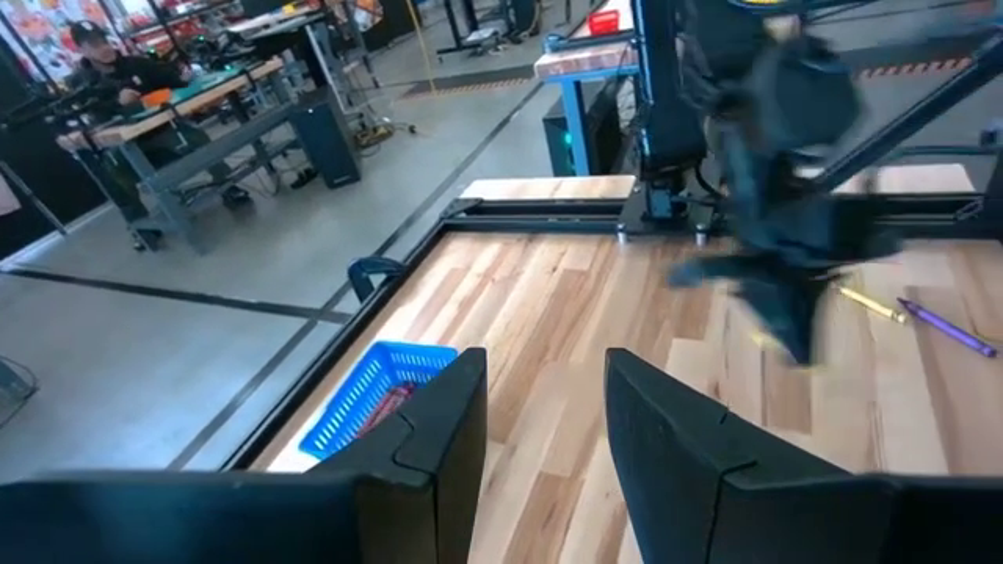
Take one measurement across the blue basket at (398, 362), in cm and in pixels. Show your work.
Real span ≈ 15.0 cm
Edges: (304, 437), (424, 345)
Span in the image = √((424 - 304)² + (437 - 345)²) = 151 px
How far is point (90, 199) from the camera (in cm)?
430.0
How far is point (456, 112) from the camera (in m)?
4.478
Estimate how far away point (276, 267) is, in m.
2.921
